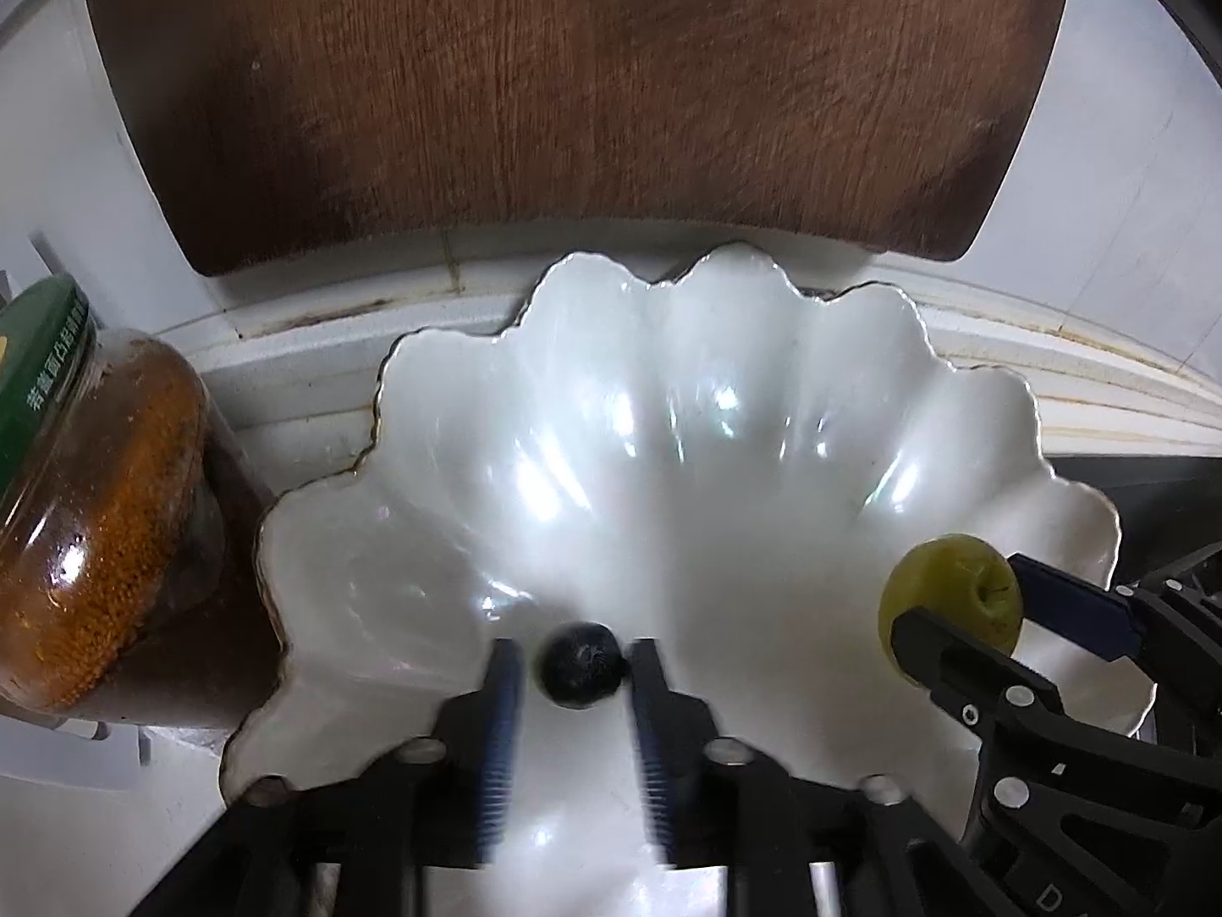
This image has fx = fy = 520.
Query: right or left: where does the apple have to go to get to the white scalloped bowl at (x=707, y=422)?
Result: left
Query: relative to the wooden cutting board at (x=580, y=91), is the small dark round berry down or up in the photo
Result: down
Query: The small dark round berry is the target. Which way does the apple have to move in the image to reach it, right or left?
Result: left
